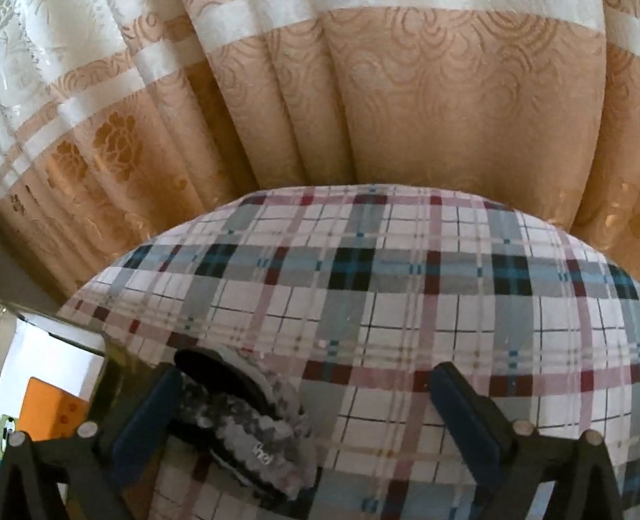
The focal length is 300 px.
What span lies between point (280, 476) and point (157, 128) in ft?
1.225

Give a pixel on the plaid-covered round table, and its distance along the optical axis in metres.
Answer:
[460,289], 0.128 metres

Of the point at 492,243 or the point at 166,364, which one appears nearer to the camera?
the point at 166,364

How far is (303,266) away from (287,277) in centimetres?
1.1

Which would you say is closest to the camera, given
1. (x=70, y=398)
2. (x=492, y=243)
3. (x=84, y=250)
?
(x=70, y=398)

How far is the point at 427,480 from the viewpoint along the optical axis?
8.2 centimetres

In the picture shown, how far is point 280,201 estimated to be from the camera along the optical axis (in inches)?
7.70

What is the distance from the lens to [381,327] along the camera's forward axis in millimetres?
128

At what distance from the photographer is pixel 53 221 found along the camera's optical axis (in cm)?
43.5

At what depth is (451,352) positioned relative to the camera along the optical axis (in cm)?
11.3

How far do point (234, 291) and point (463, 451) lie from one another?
13.3 centimetres

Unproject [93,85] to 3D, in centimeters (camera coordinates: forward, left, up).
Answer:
(21.6, 24.8, 20.5)

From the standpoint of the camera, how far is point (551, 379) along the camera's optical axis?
3.54 inches

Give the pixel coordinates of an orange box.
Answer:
(52,411)

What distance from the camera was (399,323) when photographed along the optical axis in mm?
127

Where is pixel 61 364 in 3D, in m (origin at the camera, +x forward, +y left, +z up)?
(0.136, 0.178, -0.069)

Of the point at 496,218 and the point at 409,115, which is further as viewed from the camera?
the point at 409,115

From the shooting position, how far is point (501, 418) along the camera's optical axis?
0.221 feet

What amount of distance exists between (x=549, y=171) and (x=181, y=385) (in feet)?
0.782
